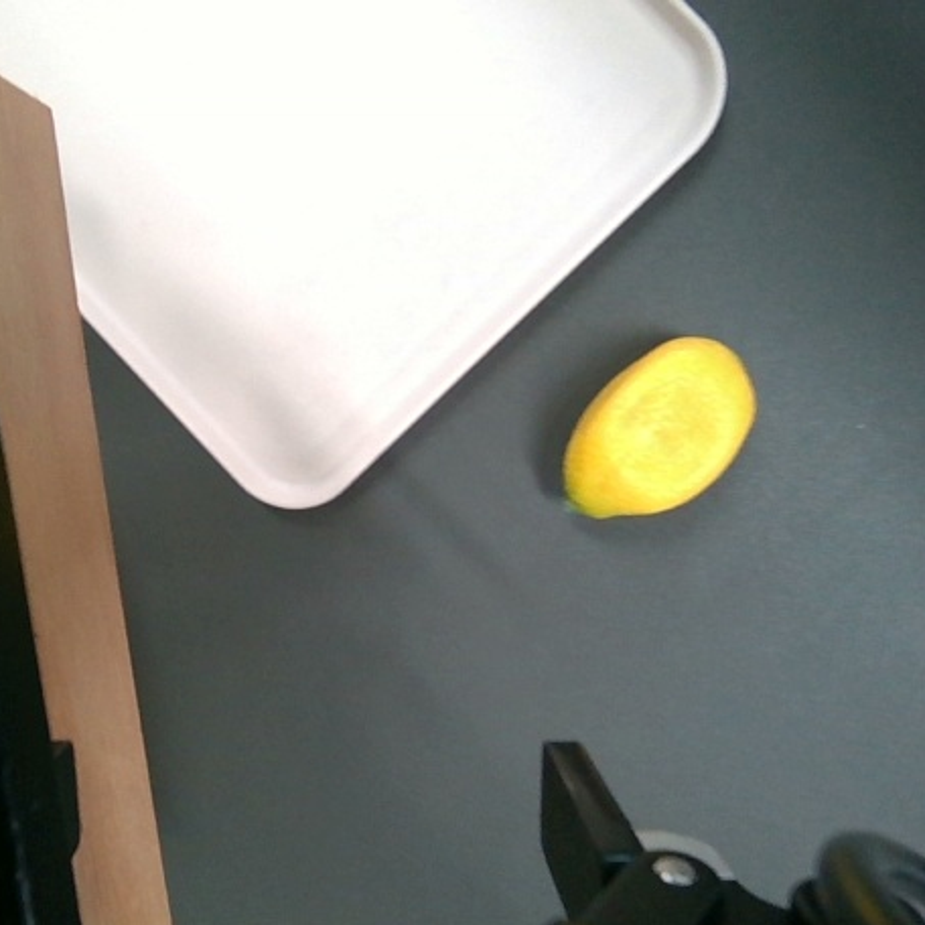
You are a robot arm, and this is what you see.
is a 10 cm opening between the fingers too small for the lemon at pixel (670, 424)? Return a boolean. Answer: false
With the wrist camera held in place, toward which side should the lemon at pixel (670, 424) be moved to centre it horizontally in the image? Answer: left
